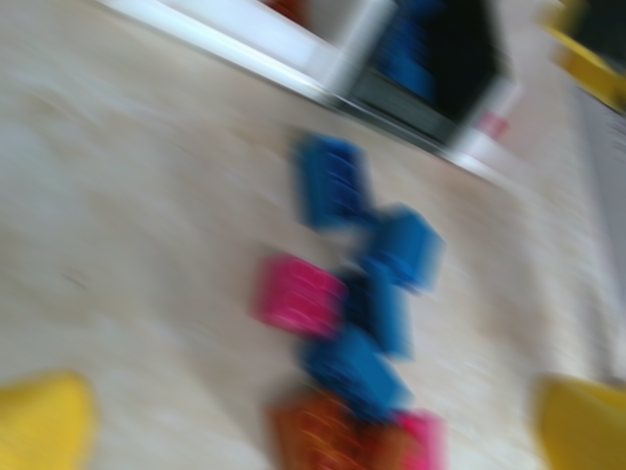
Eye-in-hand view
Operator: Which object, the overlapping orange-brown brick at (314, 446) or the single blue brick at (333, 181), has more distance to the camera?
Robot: the single blue brick
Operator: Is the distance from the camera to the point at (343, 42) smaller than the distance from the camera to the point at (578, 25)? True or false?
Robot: true
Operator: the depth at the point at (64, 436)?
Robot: 8.4cm
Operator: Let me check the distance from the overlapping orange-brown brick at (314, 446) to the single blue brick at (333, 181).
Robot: 13.5cm
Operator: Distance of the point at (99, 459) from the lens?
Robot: 15.7cm
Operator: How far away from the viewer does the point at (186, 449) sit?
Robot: 17.9cm
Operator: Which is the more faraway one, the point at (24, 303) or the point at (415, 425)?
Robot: the point at (415, 425)
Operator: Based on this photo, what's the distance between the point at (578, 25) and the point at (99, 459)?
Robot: 34.2cm
